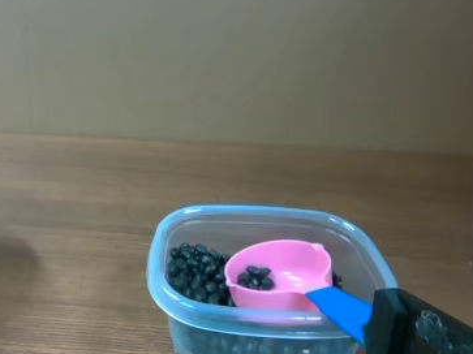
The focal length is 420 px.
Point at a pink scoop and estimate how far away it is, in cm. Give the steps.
Pixel: (297, 259)
Edges: (226, 275), (331, 275)
Span in pixels = 331 − 226 = 105 px
Actual span ≈ 7.3 cm
Distance from the camera = focal length × actual span / span in pixels = 420 × 7.3 / 105 = 29.2 cm
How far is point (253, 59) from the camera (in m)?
0.586
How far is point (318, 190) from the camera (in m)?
0.519
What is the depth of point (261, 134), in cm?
63.4
